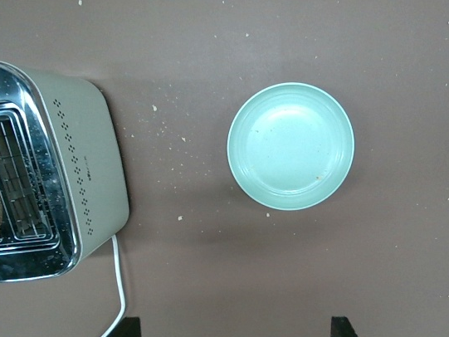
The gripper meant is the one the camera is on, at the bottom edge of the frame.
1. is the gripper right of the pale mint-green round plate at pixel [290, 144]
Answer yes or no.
no
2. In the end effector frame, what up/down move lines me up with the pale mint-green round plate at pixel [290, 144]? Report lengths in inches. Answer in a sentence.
From the hand camera's perspective, the pale mint-green round plate at pixel [290, 144] is offset from the gripper centerline by 4.9 inches up.
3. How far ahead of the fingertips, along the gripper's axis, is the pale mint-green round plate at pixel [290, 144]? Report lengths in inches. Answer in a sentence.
For the fingertips to be even with the pale mint-green round plate at pixel [290, 144], the arm must advance 14.5 inches.
